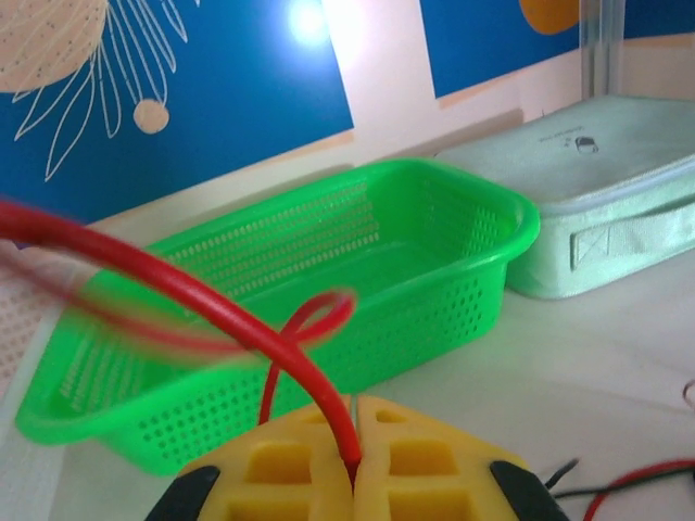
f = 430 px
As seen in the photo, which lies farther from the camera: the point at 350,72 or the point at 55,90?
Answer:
The point at 350,72.
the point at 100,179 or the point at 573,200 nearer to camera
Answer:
The point at 573,200.
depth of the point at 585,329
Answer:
About 32.2cm.
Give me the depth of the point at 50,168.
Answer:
About 45.3cm.
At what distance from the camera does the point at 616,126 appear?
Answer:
About 42.4cm.
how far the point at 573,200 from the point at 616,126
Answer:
About 17.4cm.
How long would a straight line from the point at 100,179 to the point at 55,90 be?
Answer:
About 9.6cm.
